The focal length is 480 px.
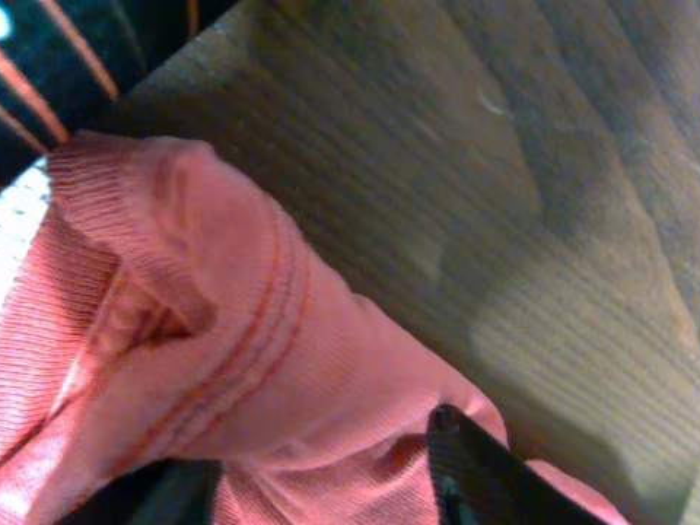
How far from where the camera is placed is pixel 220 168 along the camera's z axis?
2.89 inches

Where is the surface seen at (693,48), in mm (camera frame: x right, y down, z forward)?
(66, -41, 94)

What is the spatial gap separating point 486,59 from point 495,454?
0.213ft

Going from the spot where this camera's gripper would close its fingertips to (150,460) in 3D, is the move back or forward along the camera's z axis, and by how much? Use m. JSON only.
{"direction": "back", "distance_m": 0.026}

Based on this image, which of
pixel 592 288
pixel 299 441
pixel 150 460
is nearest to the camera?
pixel 150 460

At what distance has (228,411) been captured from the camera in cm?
8.1

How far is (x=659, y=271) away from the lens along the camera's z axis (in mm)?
116

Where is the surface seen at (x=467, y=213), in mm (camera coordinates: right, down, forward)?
(23, -10, 95)

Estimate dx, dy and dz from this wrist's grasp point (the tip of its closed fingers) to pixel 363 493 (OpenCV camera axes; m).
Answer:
(0.009, 0.016, 0.007)

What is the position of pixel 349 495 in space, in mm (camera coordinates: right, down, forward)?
(0, 50, 101)

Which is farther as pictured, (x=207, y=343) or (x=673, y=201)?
(x=673, y=201)

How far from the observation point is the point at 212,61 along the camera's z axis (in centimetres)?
7.2

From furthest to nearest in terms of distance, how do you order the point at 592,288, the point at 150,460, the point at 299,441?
1. the point at 592,288
2. the point at 299,441
3. the point at 150,460

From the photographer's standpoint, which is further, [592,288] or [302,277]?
[592,288]

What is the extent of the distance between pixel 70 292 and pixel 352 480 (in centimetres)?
6.7

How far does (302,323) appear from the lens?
81mm

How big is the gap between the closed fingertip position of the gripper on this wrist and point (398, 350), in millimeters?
23

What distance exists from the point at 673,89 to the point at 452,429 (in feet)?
0.259

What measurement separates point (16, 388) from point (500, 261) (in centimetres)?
9.5

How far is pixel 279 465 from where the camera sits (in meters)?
0.092

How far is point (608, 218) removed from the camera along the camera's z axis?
10.5cm

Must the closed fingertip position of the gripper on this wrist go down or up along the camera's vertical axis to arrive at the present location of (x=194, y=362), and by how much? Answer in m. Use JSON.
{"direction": "up", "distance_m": 0.018}

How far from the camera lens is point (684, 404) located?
142 millimetres

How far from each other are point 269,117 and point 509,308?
0.221ft

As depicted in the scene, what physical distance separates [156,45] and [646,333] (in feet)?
0.421

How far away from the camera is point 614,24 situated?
0.087m

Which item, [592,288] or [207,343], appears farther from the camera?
[592,288]
